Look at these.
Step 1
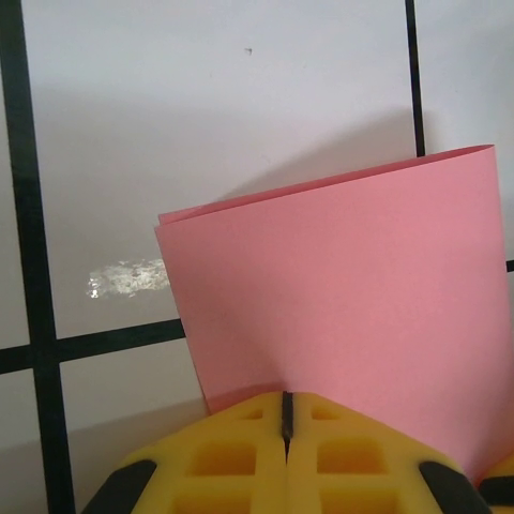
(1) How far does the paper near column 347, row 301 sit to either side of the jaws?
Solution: 1.3 cm right.
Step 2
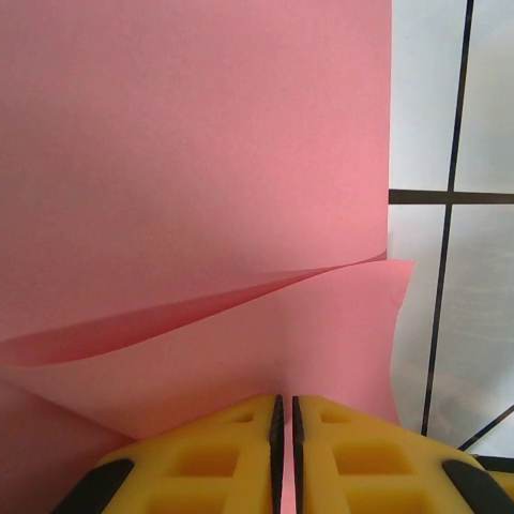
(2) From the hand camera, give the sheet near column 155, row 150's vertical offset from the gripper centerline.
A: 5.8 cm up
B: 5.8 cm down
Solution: A
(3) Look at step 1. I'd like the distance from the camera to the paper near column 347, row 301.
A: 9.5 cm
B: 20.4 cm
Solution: A
